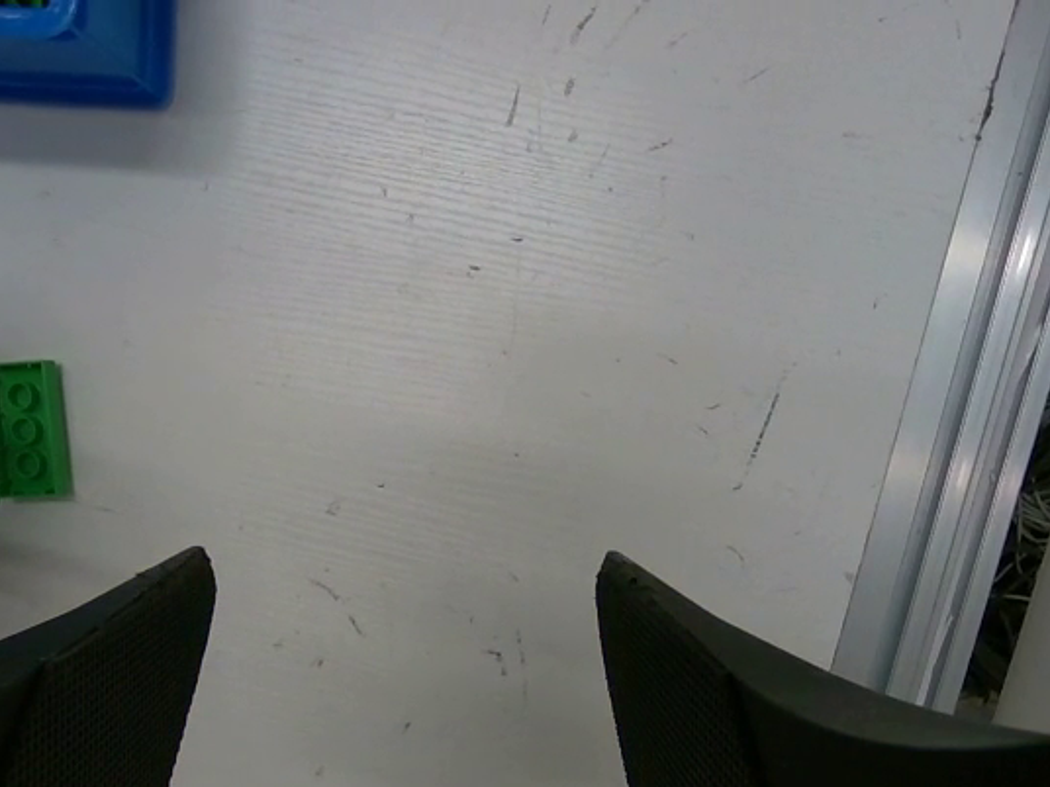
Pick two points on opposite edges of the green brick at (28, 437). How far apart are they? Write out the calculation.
Physical span ≈ 6.3 cm
Edge pixels: (21, 363), (34, 495)
Apparent span = √((34 - 21)² + (495 - 363)²) = 133 px
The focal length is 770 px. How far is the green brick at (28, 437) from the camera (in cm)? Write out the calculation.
Distance = focal length · physical span / apparent span = 770 · 6.3 / 133 = 36.5 cm
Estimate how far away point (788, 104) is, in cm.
31.4
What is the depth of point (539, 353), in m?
0.338
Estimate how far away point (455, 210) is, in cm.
33.5
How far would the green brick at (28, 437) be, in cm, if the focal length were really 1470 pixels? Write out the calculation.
Distance = focal length · physical span / apparent span = 1470 · 6.3 / 133 = 69.6 cm
